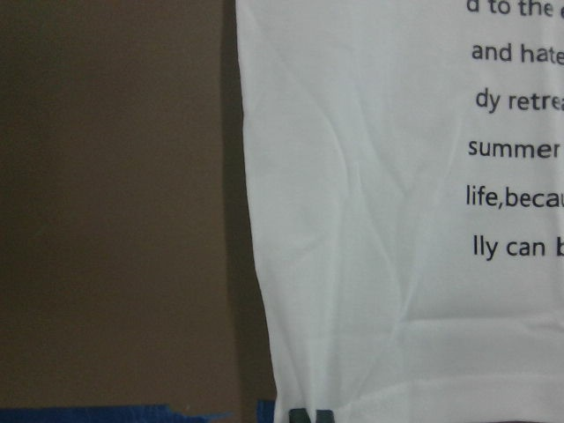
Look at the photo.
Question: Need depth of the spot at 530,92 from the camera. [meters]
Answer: Around 0.192 meters.

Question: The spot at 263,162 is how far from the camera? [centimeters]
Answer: The depth is 17.8 centimeters.

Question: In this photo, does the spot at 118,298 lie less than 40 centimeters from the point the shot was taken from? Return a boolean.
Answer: True

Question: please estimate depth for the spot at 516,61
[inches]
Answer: It's roughly 7.6 inches from the lens.

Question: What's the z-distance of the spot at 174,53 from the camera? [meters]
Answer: That's 0.177 meters.

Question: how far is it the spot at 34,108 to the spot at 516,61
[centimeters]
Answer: Best guess: 21.6 centimeters.

